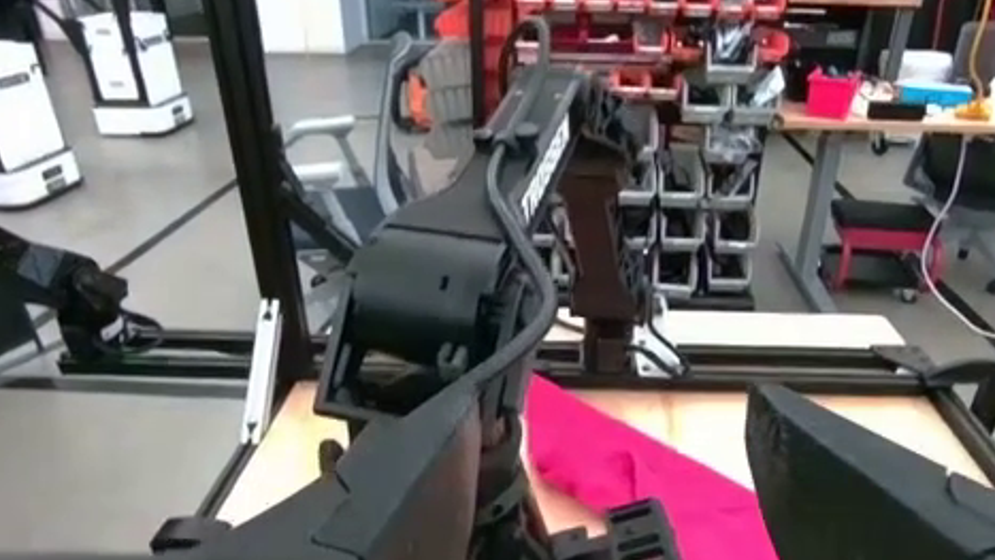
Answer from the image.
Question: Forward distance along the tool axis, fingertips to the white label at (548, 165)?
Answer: about 269mm

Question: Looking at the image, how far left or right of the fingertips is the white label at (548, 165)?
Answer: 9mm left

